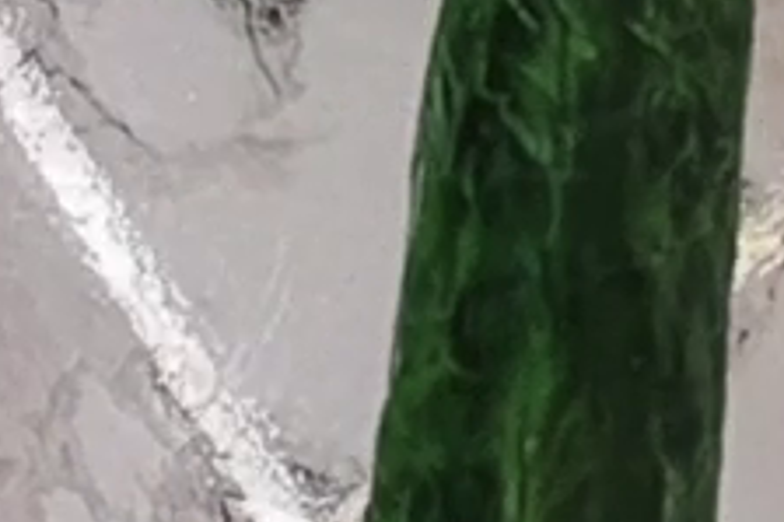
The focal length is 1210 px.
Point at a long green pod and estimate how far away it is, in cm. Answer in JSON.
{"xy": [544, 513], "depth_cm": 7.4}
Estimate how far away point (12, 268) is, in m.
0.203
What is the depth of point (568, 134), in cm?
8.1
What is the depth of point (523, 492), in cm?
7.5
